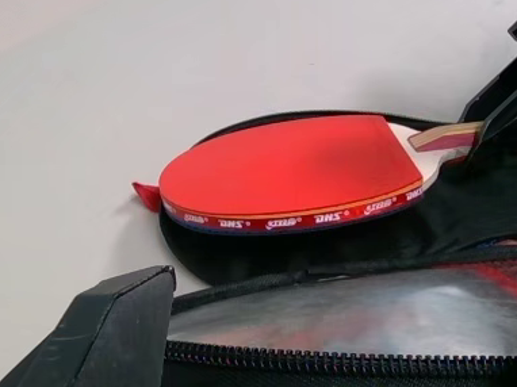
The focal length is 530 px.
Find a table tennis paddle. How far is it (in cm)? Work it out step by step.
Position in the image: (324, 171)
Opposite edges: (142, 199), (470, 149)
Apparent size = sqrt((470 - 142)^2 + (199 - 149)^2) = 332 px
Actual size ≈ 18.9 cm
Distance from the camera = focal length * actual size / apparent size = 530 * 18.9 / 332 = 30.2 cm
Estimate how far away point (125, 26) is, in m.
0.506
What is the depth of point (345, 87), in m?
0.395
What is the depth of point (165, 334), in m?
0.098
